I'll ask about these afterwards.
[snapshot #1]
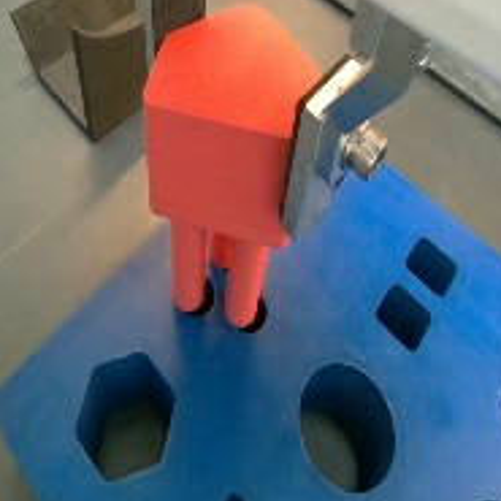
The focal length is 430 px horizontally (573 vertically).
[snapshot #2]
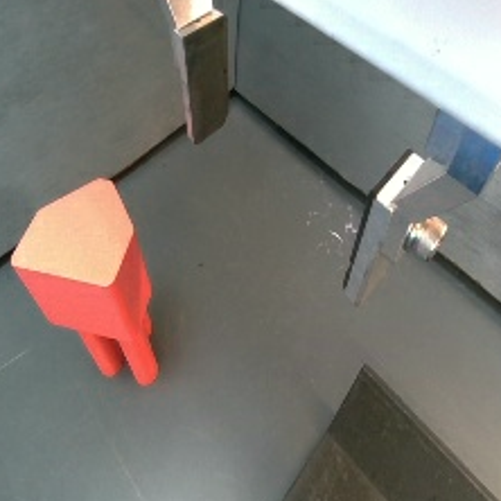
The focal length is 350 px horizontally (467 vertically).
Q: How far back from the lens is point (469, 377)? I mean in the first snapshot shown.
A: 21.2 centimetres
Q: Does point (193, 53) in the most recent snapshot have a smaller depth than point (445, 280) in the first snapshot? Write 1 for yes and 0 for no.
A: 1
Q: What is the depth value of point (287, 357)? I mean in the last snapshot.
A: 24.8 centimetres
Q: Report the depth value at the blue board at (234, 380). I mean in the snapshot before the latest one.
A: 19.5 centimetres
